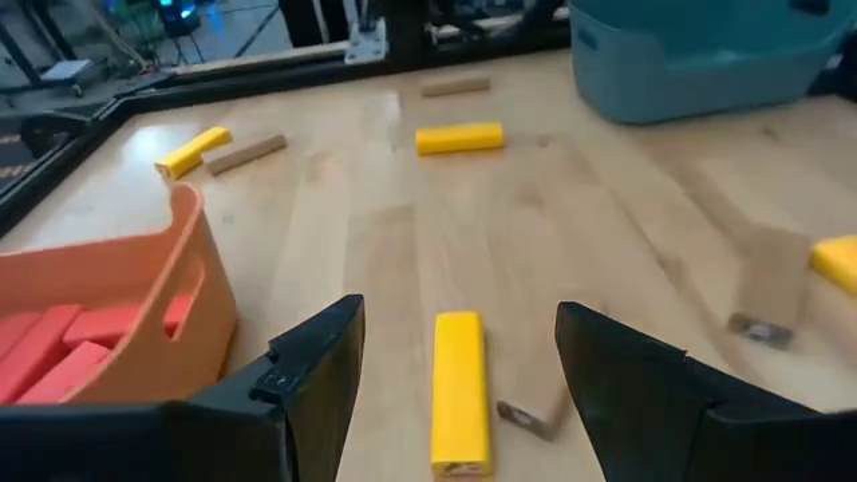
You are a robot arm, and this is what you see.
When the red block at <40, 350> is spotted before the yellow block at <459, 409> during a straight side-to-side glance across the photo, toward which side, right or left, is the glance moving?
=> Right.
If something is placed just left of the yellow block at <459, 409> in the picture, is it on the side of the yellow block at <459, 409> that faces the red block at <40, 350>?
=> Yes.
